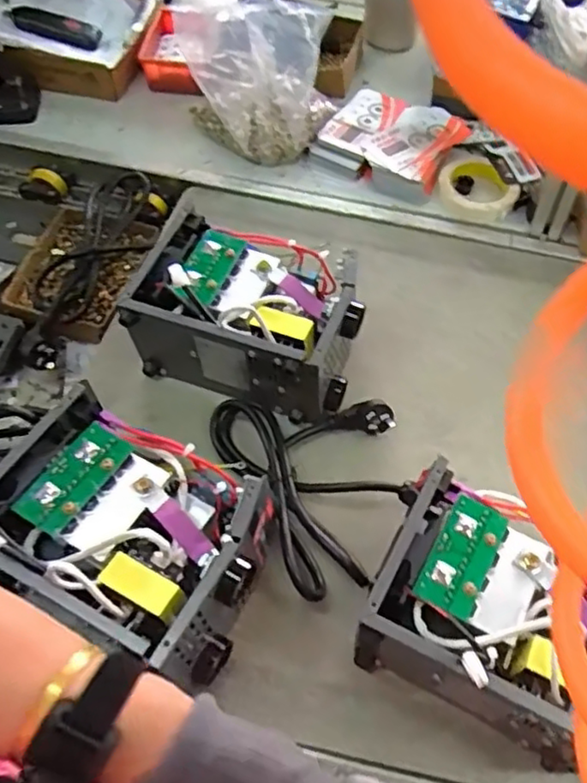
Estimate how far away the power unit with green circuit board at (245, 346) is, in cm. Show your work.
Endpoints: (117, 305), (347, 383)
Actual size ≈ 25.9 cm
Size in pixels = √((347 − 117)² + (383 − 305)²) = 243 px
Focal length ≈ 650 px
Distance = focal length × actual size / size in pixels = 650 × 25.9 / 243 = 69.3 cm
